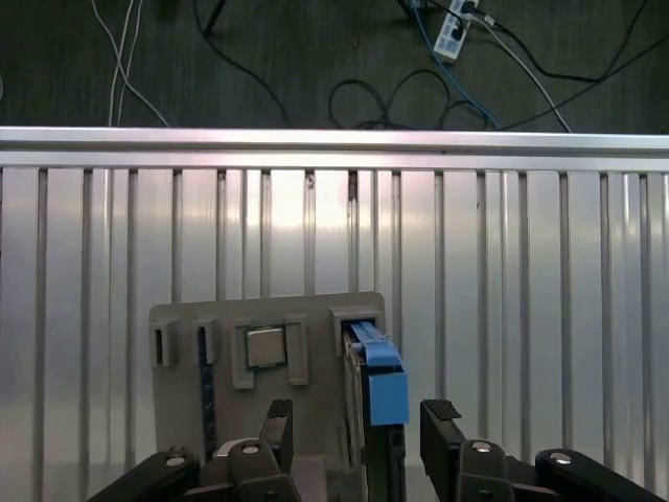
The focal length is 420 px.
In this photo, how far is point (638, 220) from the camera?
392 mm

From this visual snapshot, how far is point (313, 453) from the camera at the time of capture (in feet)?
1.196

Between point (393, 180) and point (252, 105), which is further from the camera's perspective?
point (252, 105)

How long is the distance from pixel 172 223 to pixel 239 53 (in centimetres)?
103.2

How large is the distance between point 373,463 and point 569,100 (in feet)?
4.619

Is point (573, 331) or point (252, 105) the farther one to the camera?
point (252, 105)

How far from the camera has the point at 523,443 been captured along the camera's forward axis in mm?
380

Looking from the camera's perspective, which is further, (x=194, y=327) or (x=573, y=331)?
(x=573, y=331)

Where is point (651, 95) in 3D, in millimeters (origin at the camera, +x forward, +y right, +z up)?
(1286, 1002, 502)

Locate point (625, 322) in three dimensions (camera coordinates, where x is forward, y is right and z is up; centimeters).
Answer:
(38.8, 27.7, -6.3)

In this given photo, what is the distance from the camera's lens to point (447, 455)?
0.113 m

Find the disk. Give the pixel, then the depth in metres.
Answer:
(375, 387), 0.217 metres

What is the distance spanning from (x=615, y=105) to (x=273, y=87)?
106.2 cm

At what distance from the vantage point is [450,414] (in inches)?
5.28

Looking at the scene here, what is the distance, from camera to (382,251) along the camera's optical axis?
1.247ft

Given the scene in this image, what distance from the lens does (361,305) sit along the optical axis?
0.365m

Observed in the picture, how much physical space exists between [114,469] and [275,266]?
0.752 feet

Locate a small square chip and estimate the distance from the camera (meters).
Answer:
(263, 344), 0.356 meters

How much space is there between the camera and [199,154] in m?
0.377
